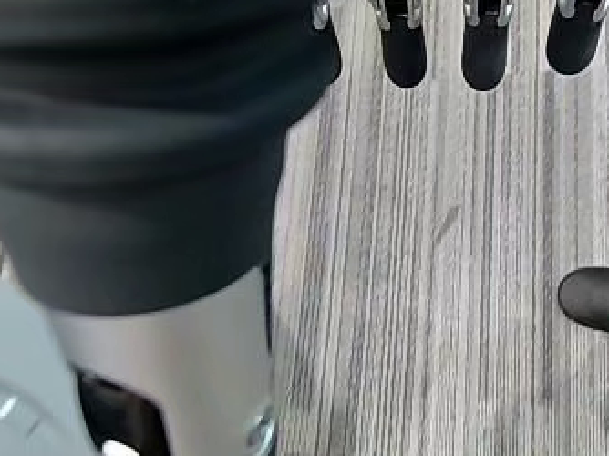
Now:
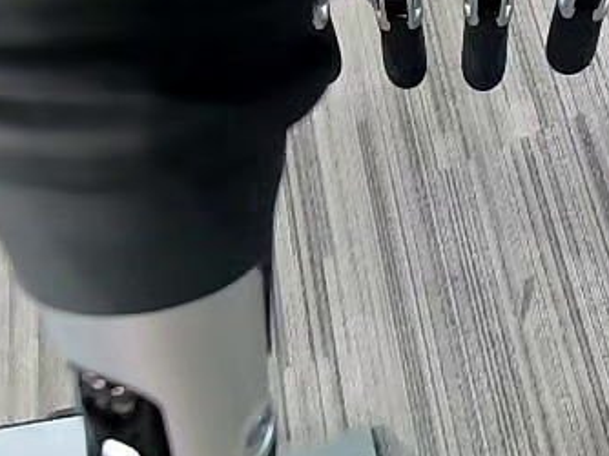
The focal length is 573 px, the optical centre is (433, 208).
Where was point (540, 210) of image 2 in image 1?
[485, 148]
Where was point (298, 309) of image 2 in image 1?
hidden
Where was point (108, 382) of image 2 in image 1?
on the gripper
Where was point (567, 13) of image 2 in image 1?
on the gripper
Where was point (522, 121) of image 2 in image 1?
hidden
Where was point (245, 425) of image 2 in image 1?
on the gripper
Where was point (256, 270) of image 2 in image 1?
on the gripper
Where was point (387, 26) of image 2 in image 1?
on the gripper
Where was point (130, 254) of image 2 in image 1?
on the gripper
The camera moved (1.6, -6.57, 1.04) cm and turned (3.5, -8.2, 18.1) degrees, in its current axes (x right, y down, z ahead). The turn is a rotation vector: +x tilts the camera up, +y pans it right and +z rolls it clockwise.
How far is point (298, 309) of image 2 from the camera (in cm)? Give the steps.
Same point in image 1: hidden, so can't triangulate
Estimated depth ≈ 76.7 cm
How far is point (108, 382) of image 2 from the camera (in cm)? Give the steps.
Same point in image 1: it moves with the camera, so can't triangulate
Estimated depth ≈ 6.9 cm
